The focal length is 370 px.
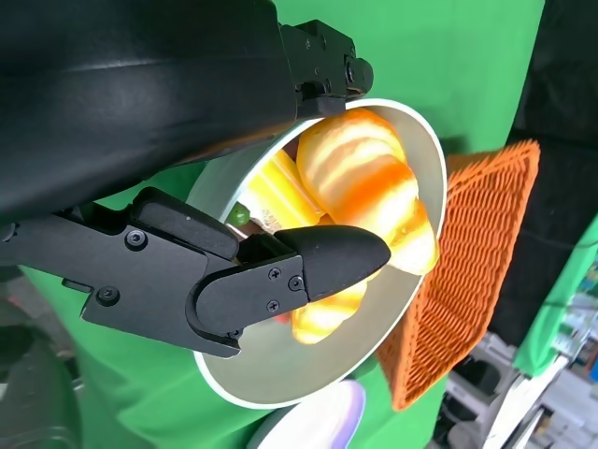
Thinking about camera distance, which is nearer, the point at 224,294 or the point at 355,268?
the point at 224,294

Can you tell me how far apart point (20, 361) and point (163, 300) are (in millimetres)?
579

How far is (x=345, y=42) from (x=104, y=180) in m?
0.120

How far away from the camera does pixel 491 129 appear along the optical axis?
0.450 m

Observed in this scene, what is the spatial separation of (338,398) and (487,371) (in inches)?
72.10

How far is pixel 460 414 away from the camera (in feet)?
4.718

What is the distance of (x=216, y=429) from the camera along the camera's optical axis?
1.120ft

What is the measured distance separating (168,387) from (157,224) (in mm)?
240

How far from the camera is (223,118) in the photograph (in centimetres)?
8.6

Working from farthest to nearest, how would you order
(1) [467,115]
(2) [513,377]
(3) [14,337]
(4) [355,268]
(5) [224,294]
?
(2) [513,377], (3) [14,337], (1) [467,115], (4) [355,268], (5) [224,294]

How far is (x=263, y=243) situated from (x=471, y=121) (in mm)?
379

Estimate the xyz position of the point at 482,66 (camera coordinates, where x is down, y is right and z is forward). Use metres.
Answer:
(-0.170, 0.190, 0.388)

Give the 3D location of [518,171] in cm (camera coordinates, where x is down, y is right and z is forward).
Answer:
(-5.8, 22.8, 38.9)

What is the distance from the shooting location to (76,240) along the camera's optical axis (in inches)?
3.36

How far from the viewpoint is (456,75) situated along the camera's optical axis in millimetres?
366

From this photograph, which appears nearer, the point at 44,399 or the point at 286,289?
the point at 286,289

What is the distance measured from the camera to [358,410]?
0.491 m

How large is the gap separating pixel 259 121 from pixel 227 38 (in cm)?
2.0

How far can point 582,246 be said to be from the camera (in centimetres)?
80.3

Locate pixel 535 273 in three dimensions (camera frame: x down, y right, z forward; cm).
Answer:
(12.0, 57.9, 91.2)

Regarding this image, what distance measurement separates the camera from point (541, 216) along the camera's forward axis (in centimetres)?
84.7

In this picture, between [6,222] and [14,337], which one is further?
[14,337]

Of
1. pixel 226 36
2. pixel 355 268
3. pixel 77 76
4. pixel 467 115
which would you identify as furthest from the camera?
pixel 467 115
